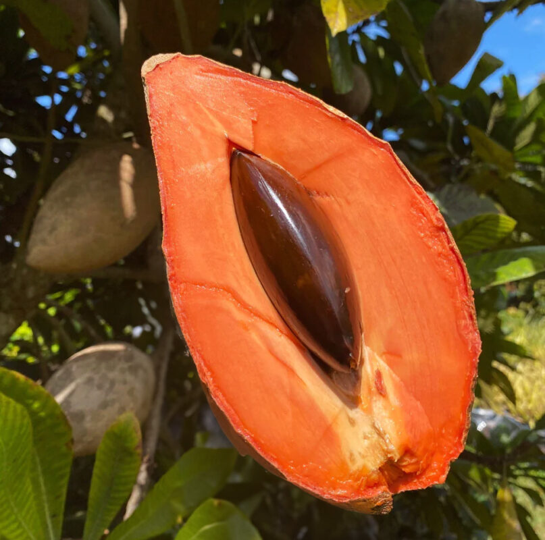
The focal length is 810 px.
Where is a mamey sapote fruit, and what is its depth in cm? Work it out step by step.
Location: (382, 264)
Endpoints: (196, 58), (412, 487)
Size in the image = √((412 − 196)² + (487 − 58)²) = 480 px
Actual size ≈ 14.9 cm
Depth = focal length × actual size / size in the image = 810 × 14.9 / 480 = 25.1 cm
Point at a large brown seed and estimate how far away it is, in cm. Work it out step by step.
Location: (298, 259)
Endpoints: (237, 150), (352, 366)
Size in the image = √((352 − 237)² + (366 − 150)²) = 245 px
Actual size ≈ 7.9 cm
Depth = focal length × actual size / size in the image = 810 × 7.9 / 245 = 26.1 cm
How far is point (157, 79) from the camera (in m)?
0.246
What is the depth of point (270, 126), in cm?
25.4
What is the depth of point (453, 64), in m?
0.374
